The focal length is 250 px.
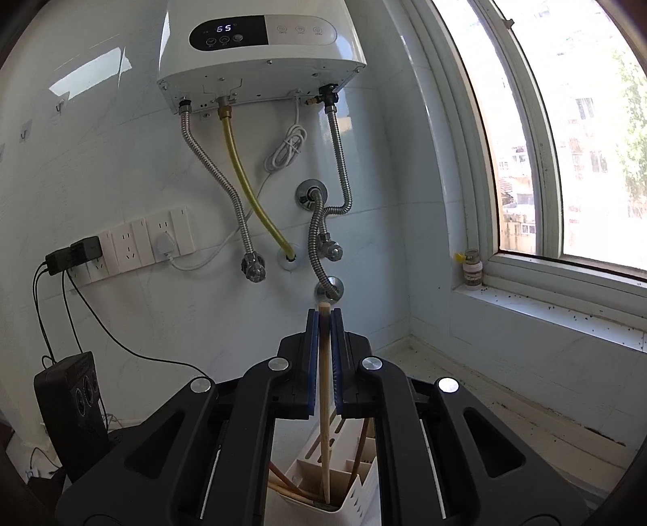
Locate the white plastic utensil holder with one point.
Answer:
(347, 497)

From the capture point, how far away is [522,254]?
1.241 feet

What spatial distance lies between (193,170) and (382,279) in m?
0.485

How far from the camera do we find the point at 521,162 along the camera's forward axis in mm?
339

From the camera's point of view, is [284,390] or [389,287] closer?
[284,390]

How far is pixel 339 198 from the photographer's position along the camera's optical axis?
0.519 meters

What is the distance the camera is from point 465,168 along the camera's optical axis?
0.435 metres

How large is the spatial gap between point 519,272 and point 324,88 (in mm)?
524

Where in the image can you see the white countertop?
[509, 416]

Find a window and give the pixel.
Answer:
[566,141]

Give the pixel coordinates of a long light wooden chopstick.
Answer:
(325, 425)

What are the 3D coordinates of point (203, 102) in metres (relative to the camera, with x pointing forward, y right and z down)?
(0.348, -0.213, -0.276)

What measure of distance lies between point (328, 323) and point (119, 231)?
0.471 meters

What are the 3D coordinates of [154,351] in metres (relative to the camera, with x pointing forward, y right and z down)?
(0.420, -0.363, 0.205)

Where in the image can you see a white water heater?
(259, 52)

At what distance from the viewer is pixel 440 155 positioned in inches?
16.85

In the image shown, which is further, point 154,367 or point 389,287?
point 389,287

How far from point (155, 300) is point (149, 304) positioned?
0.018 meters

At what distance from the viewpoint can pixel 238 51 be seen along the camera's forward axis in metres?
0.252

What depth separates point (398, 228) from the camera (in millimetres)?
588

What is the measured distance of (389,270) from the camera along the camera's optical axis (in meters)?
0.597

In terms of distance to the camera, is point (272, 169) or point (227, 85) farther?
point (272, 169)
